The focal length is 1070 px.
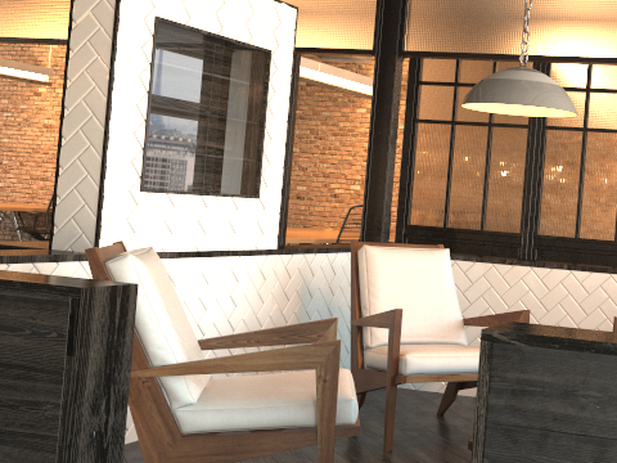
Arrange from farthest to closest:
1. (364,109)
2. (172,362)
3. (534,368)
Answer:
(364,109), (172,362), (534,368)

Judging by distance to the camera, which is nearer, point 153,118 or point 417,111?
point 153,118

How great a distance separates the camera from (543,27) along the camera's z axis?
6.94m

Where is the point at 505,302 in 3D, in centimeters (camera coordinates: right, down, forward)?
(114, 43, 627)

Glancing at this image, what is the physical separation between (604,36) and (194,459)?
4.16m

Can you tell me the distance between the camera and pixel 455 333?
18.3ft

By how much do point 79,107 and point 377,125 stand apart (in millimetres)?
3042

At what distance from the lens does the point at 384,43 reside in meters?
7.52

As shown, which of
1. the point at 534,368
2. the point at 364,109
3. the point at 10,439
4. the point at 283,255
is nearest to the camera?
the point at 534,368

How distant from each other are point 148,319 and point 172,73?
1559 mm

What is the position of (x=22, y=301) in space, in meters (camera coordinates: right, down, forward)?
(-0.77, 0.19, 3.39)

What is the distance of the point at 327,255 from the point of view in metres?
6.38

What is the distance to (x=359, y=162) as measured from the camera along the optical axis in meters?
13.0

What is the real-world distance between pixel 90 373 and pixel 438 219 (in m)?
5.36

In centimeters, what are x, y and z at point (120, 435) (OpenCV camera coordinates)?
(-52, 60, 349)

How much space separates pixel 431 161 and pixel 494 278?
7.68 ft

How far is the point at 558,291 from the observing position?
6.10m

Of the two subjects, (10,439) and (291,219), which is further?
(291,219)

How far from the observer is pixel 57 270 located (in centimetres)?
460

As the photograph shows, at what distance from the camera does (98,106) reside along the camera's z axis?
15.7 ft

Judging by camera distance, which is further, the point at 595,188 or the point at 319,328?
the point at 595,188

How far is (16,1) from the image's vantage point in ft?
29.9

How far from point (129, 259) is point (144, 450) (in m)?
0.64
